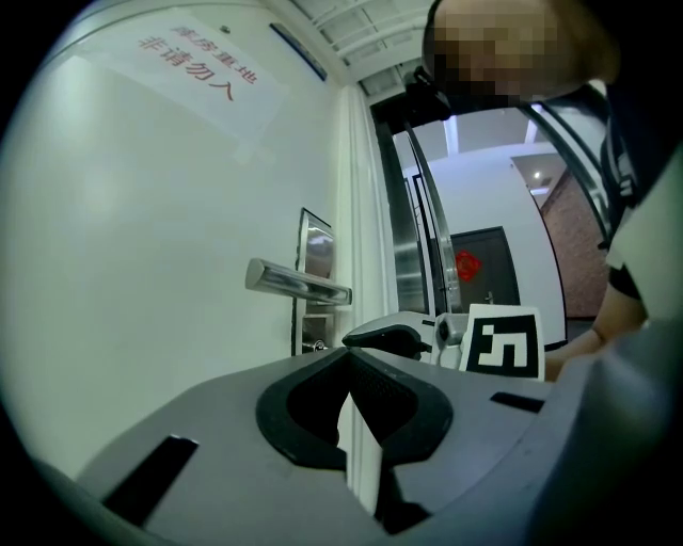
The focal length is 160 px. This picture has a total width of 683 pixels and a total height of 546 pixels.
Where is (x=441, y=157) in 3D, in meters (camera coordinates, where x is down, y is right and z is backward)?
(-1.933, 1.655, -2.114)

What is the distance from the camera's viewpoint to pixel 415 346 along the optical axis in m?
0.16

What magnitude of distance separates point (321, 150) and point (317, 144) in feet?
0.06

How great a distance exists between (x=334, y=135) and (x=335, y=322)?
463 millimetres

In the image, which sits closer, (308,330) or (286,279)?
(286,279)

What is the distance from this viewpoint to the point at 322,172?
29.2 cm

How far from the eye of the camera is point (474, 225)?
190.5cm

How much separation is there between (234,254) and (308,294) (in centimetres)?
8.9

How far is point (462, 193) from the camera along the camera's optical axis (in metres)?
2.00

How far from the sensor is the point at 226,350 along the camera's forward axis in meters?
0.12

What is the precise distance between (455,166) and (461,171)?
132mm

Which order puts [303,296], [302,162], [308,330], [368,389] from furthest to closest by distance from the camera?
1. [302,162]
2. [308,330]
3. [303,296]
4. [368,389]

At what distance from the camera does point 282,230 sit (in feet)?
0.65

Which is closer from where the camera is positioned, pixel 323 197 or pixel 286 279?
pixel 286 279

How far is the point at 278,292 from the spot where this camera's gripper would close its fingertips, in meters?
0.07

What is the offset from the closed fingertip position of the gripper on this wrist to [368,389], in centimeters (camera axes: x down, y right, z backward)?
(1.5, 0.7, 2.9)

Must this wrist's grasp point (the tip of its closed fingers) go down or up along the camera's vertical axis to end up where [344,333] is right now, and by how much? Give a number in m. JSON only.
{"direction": "down", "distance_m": 0.045}

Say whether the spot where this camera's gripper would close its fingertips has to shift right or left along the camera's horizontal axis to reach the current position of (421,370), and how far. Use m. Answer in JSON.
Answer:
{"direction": "right", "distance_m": 0.033}

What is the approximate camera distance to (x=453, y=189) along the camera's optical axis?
2.06 meters

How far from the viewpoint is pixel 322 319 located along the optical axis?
22.3 centimetres

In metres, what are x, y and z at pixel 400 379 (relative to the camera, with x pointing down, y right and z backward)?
(0.051, 0.027, -0.065)

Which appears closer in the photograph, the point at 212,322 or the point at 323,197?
the point at 212,322

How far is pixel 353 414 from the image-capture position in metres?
0.21

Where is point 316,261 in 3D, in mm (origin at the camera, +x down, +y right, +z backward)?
(-16, -39, -238)

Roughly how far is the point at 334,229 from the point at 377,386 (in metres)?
0.27

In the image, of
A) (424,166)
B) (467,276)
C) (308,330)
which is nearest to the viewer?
(308,330)

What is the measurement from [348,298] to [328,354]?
95 millimetres
